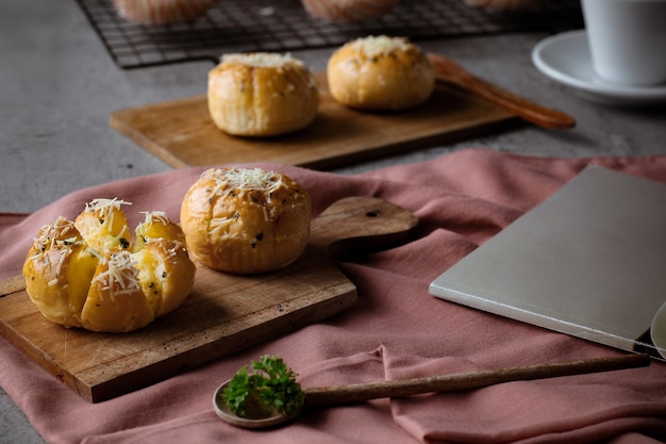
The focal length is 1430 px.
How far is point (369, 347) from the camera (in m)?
0.87
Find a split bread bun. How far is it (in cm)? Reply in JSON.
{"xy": [109, 269], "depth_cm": 84.5}
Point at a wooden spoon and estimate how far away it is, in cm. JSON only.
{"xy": [430, 387], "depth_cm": 81.0}
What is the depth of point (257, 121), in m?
1.20
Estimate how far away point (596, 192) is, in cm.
106.6
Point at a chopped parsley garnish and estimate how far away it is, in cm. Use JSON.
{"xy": [265, 389], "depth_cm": 79.2}
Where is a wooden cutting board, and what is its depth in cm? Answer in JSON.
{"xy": [314, 143], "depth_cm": 122.9}
